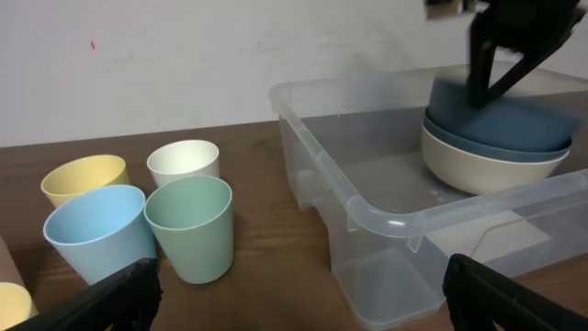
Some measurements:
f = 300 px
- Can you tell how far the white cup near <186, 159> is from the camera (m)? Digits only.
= 0.365
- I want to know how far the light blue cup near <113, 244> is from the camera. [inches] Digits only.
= 9.4
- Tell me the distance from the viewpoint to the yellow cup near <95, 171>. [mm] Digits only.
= 336
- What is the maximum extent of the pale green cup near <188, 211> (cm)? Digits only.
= 10.1
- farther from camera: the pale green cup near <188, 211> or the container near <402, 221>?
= pale green cup
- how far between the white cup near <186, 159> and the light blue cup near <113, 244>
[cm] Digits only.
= 14.5
